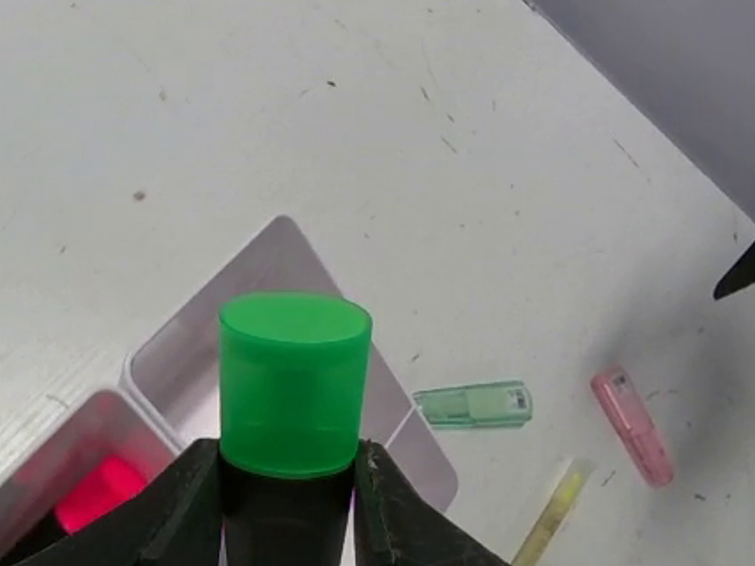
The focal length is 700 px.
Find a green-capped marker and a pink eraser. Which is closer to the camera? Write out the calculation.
Green-capped marker: pixel (294, 347), depth ≈ 11.1 cm
Pink eraser: pixel (612, 386), depth ≈ 46.5 cm
Compare the depths: 11.1 < 46.5
Answer: green-capped marker
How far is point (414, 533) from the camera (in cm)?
9.3
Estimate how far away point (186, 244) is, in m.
0.400
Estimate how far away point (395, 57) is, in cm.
50.7
